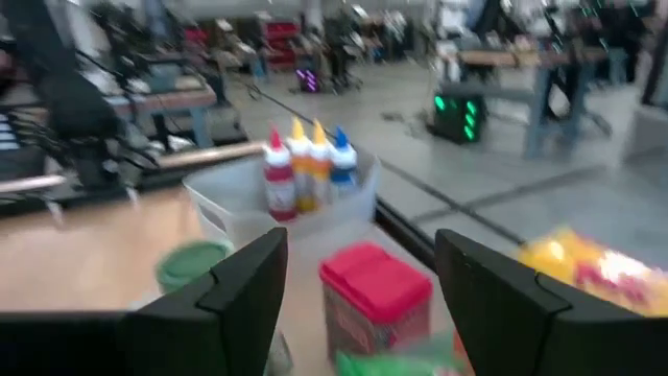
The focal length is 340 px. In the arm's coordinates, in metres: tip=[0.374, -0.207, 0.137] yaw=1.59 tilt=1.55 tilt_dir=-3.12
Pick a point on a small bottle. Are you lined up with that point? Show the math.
Small bottle: pixel (279, 175)
Where the gripper would land if it went straight down: below the picture
Offset right in the picture ≈ -0.082 m
Offset up in the picture ≈ 0.288 m
Picture right, in the arm's axes = (cos(yaw), sin(yaw)) = (cos(1.59), sin(1.59)) = (-0.019, 1.000)
Picture up, in the arm's axes = (-sin(yaw), cos(yaw)) = (-1.000, -0.019)
Move = offset right × picture right + offset up × picture up = -0.082 × (-0.019, 1.000) + 0.288 × (-1.000, -0.019) = (-0.286, -0.087) m
Target = tip + move = (0.374, -0.207) + (-0.286, -0.087) = (0.088, -0.294) m
Distance to move = √((-0.286)² + (-0.087)²) = 0.299 m
Lined up (within 0.02 m)? 0.299 ≥ 0.02, so no
